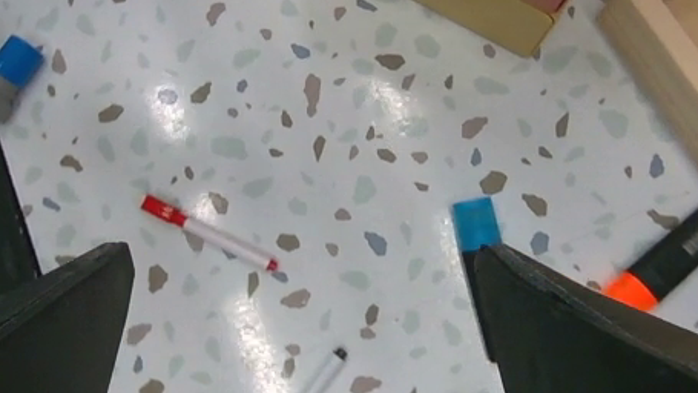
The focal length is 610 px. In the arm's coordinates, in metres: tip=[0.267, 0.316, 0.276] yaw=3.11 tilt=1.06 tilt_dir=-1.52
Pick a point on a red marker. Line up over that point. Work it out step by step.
Red marker: pixel (166, 212)
Going straight down, the gripper lands at: (358, 281)
Offset right in the image ≈ -0.133 m
Offset up in the image ≈ 0.047 m
Image right, in the arm's axes = (cos(yaw), sin(yaw)) = (cos(3.11), sin(3.11)) = (-1.000, 0.032)
Image up, in the arm's axes = (-sin(yaw), cos(yaw)) = (-0.032, -1.000)
Move = offset right × image right + offset up × image up = -0.133 × (-1.000, 0.032) + 0.047 × (-0.032, -1.000) = (0.131, -0.051) m
New position = tip + move = (0.267, 0.316) + (0.131, -0.051) = (0.398, 0.265) m
Length of the move = √(0.131² + (-0.051)²) = 0.141 m
Lined up before the move (within 0.02 m)? 0.141 ≥ 0.02, so no
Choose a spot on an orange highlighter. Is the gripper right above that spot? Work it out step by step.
Orange highlighter: pixel (691, 243)
Going straight down, the gripper lands at: (358, 281)
Offset right in the image ≈ 0.208 m
Offset up in the image ≈ 0.023 m
Image right, in the arm's axes = (cos(yaw), sin(yaw)) = (cos(3.11), sin(3.11)) = (-1.000, 0.032)
Image up, in the arm's axes = (-sin(yaw), cos(yaw)) = (-0.032, -1.000)
Move = offset right × image right + offset up × image up = 0.208 × (-1.000, 0.032) + 0.023 × (-0.032, -1.000) = (-0.209, -0.016) m
New position = tip + move = (0.267, 0.316) + (-0.209, -0.016) = (0.058, 0.300) m
Length of the move = √((-0.209)² + (-0.016)²) = 0.210 m
Lined up (within 0.02 m)? 0.210 ≥ 0.02, so no
